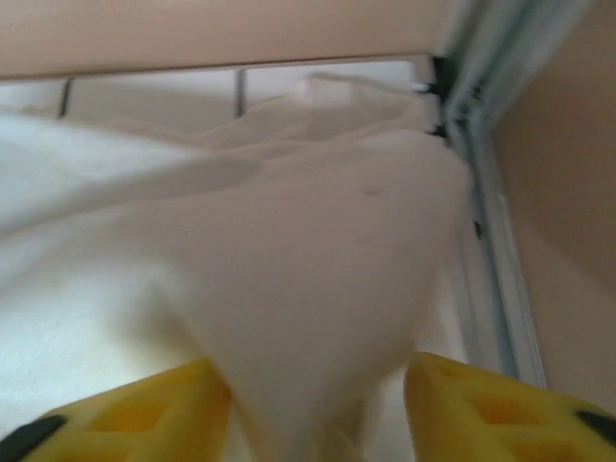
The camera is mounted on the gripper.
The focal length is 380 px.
The depth of the spot at pixel [87, 315] is 14cm.
Comparing the spot at pixel [533, 200] with the spot at pixel [307, 244], the object at greater depth is the spot at pixel [533, 200].
The camera is separated from the spot at pixel [517, 258] by 18cm.
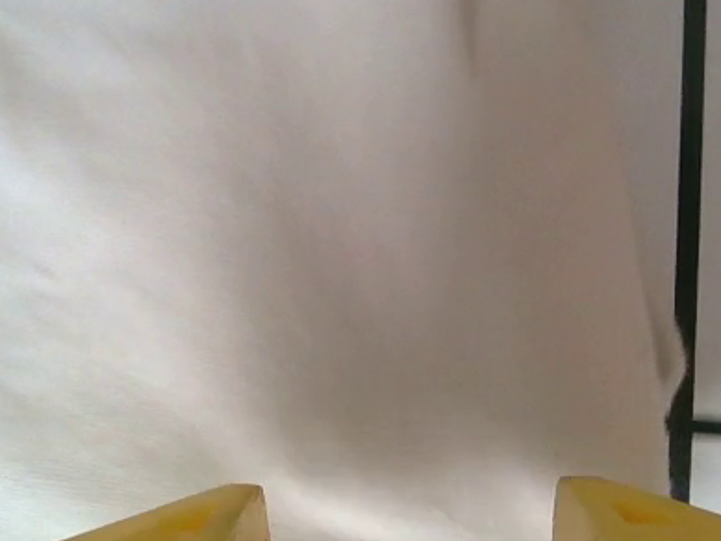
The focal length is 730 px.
The depth of the spot at pixel [423, 280] is 14cm.
Comparing the spot at pixel [84, 210] with the spot at pixel [614, 58], the object at greater depth is the spot at pixel [84, 210].
The camera is separated from the spot at pixel [534, 99] by 13cm.
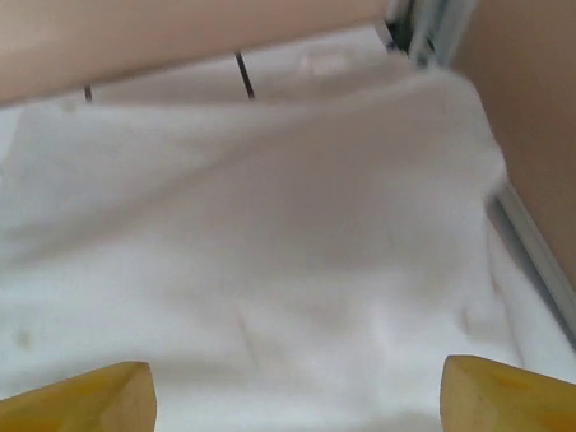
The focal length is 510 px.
The depth of the spot at pixel [232, 296] is 23cm.
Comparing the spot at pixel [357, 416] with the spot at pixel [510, 78], the object at greater depth is the spot at pixel [510, 78].
The camera is separated from the spot at pixel [204, 77] by 32cm.
